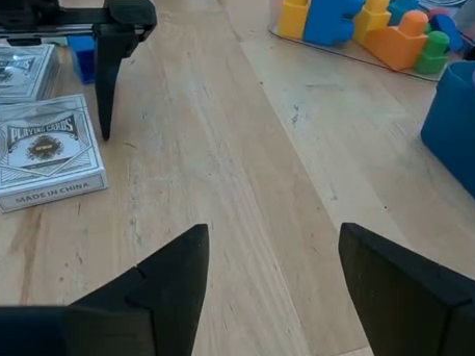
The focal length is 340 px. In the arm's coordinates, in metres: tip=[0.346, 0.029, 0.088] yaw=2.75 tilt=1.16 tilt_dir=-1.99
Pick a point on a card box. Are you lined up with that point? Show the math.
Card box: pixel (47, 150)
Going straight down, the gripper lands at: (250, 340)
Gap right in the image ~ -0.138 m
Gap up in the image ~ 0.109 m
Image right, in the arm's axes = (cos(yaw), sin(yaw)) = (cos(2.75), sin(2.75)) = (-0.924, 0.382)
Image up, in the arm's axes = (-sin(yaw), cos(yaw)) = (-0.382, -0.924)
Move = gap right * image right + gap up * image up = -0.138 * (-0.924, 0.382) + 0.109 * (-0.382, -0.924) = (0.086, -0.153) m
New position = tip + move = (0.346, 0.029) + (0.086, -0.153) = (0.432, -0.124) m
Distance to move = sqrt(0.086**2 + (-0.153)**2) = 0.176 m
Lined up (within 0.02 m)? 0.176 >= 0.02, so no
